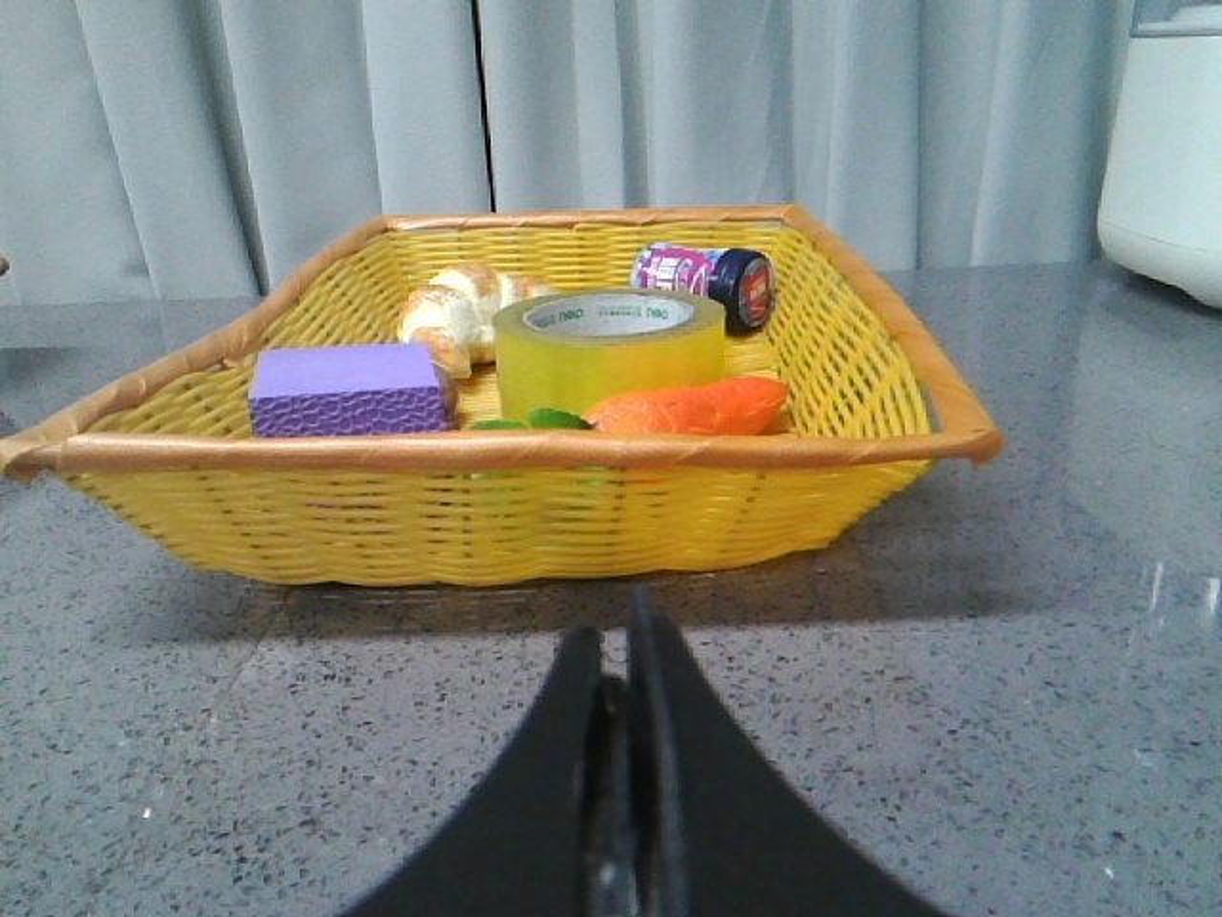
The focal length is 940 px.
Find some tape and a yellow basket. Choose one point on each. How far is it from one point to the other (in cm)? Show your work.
Tape: pixel (569, 348), depth ≈ 39.9 cm
Yellow basket: pixel (478, 507), depth ≈ 27.9 cm
Offset across the image ≈ 6.3 cm
Depth offset = 39.9 - 27.9 = 12.0 cm
Total distance = sqrt(offset across the image^2 + depth offset^2) = sqrt(6.3^2 + 12.0^2) = 13.6 cm
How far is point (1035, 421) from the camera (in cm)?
44.4
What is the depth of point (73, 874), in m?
0.220
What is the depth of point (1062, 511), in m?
0.362
